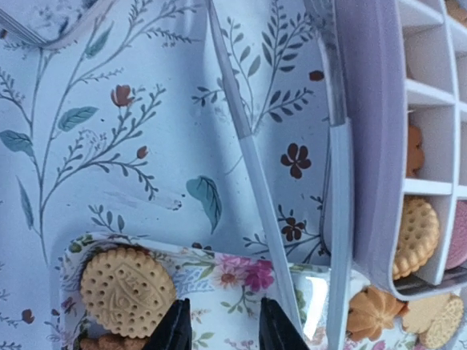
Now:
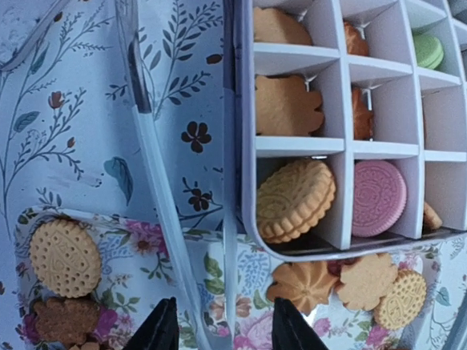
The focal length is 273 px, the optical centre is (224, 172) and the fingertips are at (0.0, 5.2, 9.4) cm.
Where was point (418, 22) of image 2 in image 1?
out of view
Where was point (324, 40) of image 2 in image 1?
[432, 79]
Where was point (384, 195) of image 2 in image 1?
[460, 232]
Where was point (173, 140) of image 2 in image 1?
[272, 162]
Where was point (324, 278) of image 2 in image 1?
[395, 305]
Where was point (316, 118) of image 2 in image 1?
[417, 155]
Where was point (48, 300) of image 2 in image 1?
[101, 339]
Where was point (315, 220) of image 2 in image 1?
[425, 260]
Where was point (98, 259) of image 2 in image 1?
[174, 295]
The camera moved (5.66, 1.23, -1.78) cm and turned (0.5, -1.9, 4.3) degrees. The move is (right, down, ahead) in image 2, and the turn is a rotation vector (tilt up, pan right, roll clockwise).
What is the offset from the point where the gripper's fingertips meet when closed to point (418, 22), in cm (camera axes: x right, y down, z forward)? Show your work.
Match in image 1: out of view, so can't triangulate
Depth ≈ 12.7 cm
Right of the camera ≈ 12.5 cm
Down from the camera ≈ -9.7 cm
From the fingertips = (right, down, depth) − fingertips = (12.5, -9.7, 12.7) − (0.0, 5.2, 9.4) = (12.5, -14.9, 3.3) cm
Is that point where the fingertips would close? no
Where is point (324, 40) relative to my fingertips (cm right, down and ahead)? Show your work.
Match in image 1: (432, 79)
Lens distortion: too large to triangulate
Depth ≈ 12.1 cm
Right of the camera ≈ 5.1 cm
Down from the camera ≈ -6.7 cm
From the fingertips = (right, down, depth) − fingertips = (5.1, -6.7, 12.1) − (0.0, 5.2, 9.4) = (5.1, -11.9, 2.7) cm
Is that point where the fingertips would close? no
